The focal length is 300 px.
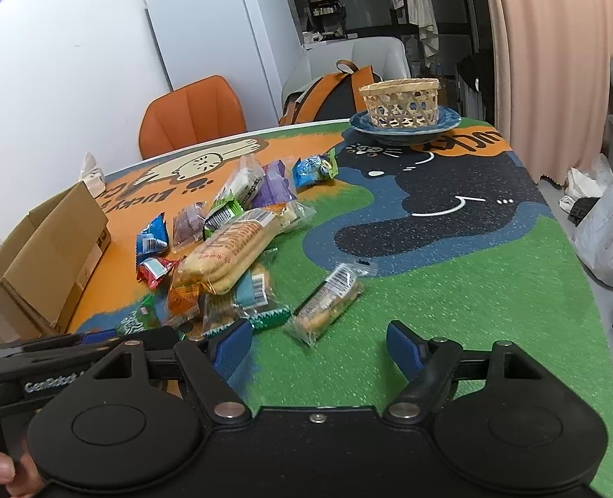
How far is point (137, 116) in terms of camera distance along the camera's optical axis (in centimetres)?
103.4

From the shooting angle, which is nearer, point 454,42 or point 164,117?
point 164,117

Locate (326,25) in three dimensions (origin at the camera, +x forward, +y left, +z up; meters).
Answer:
(2.438, -0.176, 2.307)

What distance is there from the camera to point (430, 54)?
6.498ft

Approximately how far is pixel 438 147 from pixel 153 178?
0.531 m

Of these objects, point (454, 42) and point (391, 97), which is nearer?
point (391, 97)

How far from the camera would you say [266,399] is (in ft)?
0.497

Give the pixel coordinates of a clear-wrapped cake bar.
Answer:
[329, 301]

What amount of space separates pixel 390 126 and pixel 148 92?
1204 millimetres

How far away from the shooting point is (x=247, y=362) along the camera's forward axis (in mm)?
174

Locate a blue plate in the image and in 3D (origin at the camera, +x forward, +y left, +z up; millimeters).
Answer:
[445, 123], at (335, -180, 165)

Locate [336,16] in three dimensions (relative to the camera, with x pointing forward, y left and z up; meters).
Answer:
(2.325, -0.271, 2.347)

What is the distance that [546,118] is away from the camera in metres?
1.072

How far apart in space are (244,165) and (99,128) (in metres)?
0.988

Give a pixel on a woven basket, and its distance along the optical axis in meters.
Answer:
[401,103], 0.328 meters

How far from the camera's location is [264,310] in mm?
188

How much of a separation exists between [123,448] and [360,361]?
138mm

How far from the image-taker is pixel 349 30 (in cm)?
245.6

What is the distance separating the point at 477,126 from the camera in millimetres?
386
